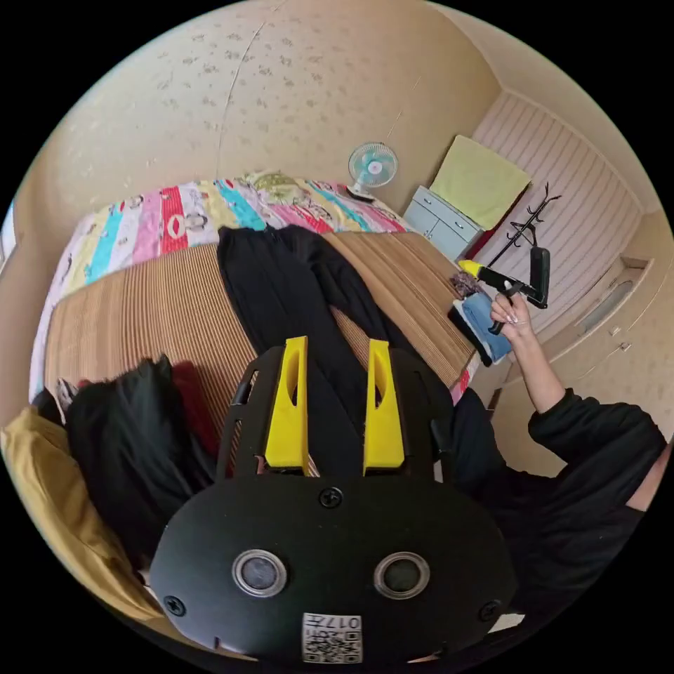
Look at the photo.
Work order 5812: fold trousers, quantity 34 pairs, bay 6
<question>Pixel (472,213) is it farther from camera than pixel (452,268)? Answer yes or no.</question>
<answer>yes</answer>
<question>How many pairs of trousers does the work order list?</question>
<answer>The work order lists 34 pairs of trousers.</answer>
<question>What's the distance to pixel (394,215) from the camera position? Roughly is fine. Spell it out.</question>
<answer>one hundred forty-four centimetres</answer>
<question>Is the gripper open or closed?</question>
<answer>The gripper is open, with a gap between its two yellow jaws.</answer>
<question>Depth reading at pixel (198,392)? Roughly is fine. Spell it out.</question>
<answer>thirty-four centimetres</answer>
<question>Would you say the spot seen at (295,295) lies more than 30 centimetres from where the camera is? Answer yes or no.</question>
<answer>yes</answer>
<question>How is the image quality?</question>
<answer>Evenly lit and fairly clear, with strong fisheye distortion.</answer>
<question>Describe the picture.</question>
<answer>A fisheye view from a gripper with yellow jaws shows black pants laid out on a bed with a striped mat, piles of clothes on either side, and a person at the right holding another yellow-tipped gripper.</answer>
